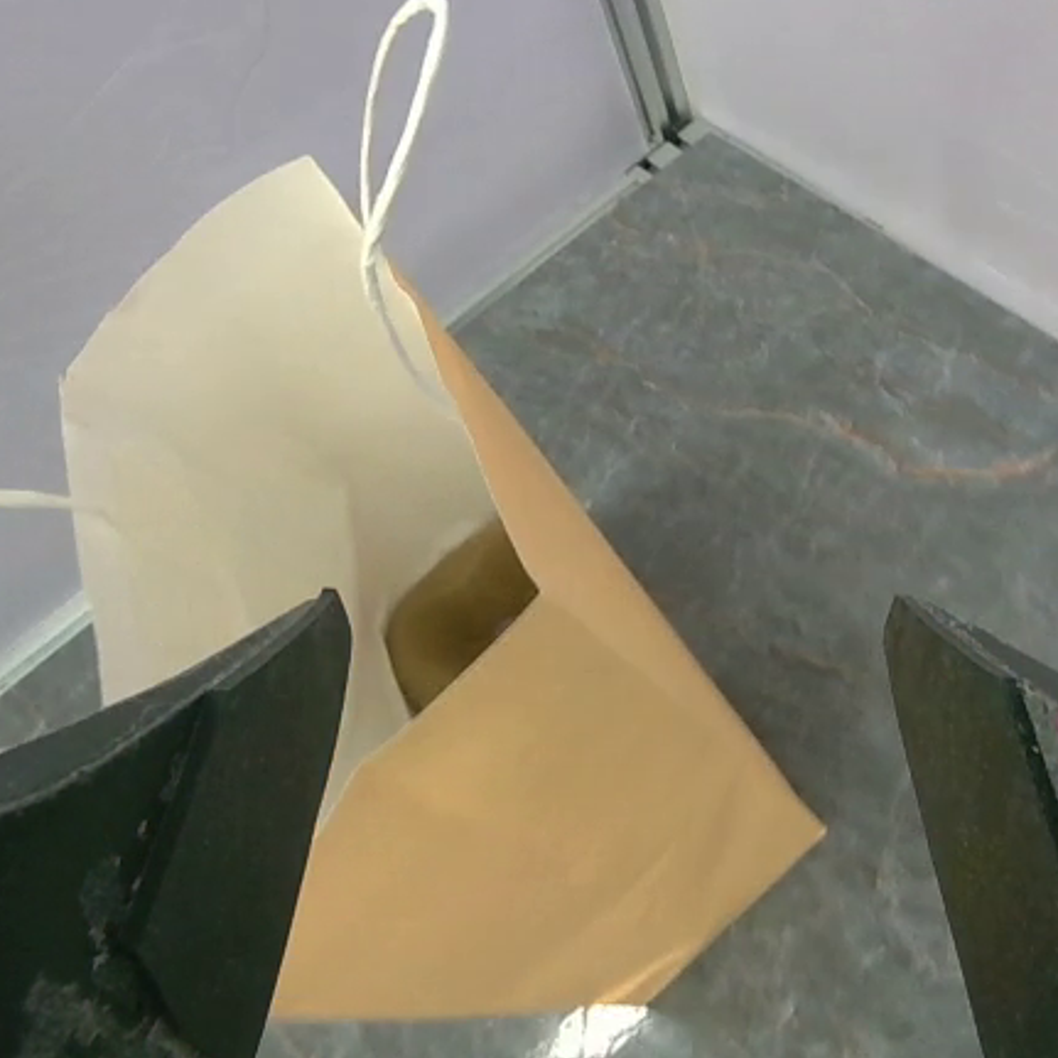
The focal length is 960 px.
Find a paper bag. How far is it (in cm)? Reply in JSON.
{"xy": [531, 845], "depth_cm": 25.0}
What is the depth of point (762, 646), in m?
0.478
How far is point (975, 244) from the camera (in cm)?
54.7
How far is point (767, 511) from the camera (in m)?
0.515
